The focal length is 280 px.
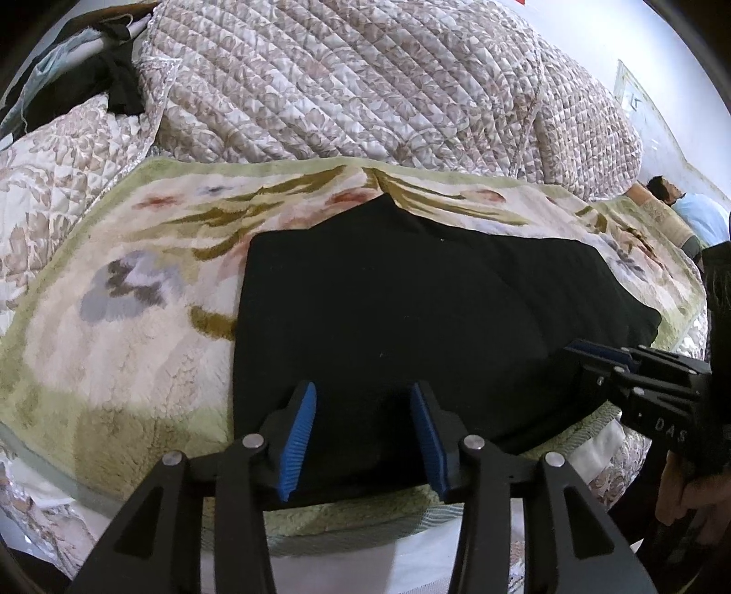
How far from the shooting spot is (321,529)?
0.090m

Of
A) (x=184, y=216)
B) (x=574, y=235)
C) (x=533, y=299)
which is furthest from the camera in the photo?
(x=574, y=235)

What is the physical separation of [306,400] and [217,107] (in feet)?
1.640

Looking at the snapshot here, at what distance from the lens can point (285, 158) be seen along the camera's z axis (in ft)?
1.410

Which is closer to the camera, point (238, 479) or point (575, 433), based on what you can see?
point (238, 479)

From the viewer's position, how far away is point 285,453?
0.072 m

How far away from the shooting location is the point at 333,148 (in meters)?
0.434

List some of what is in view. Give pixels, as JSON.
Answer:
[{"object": "blanket", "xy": [114, 329]}]

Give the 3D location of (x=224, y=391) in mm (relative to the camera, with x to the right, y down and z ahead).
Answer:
(-67, 38, 122)

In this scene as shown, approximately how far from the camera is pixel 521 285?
8.00 inches

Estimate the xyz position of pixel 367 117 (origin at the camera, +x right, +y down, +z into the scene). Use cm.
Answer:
(1.0, -35.6, 41.9)

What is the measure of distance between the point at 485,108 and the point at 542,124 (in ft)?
0.603

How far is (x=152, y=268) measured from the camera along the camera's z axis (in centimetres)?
17.6

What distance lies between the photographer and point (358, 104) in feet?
1.325

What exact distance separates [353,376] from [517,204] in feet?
1.447

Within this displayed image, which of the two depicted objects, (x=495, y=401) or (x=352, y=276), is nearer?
(x=495, y=401)

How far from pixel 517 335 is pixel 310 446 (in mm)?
140

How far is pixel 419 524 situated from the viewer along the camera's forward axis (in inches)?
3.85
